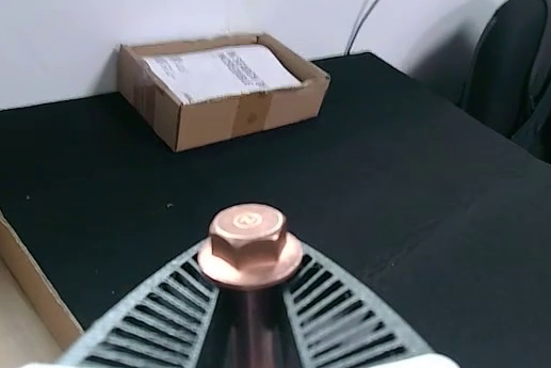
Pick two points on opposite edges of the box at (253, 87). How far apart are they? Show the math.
Real size ≈ 23.0 cm
Endpoints: (128, 100), (329, 80)
Size in the image = √((329 − 128)² + (100 − 80)²) = 202 px
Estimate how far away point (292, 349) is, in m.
0.093
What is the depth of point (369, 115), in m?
0.686
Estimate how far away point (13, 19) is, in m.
0.412
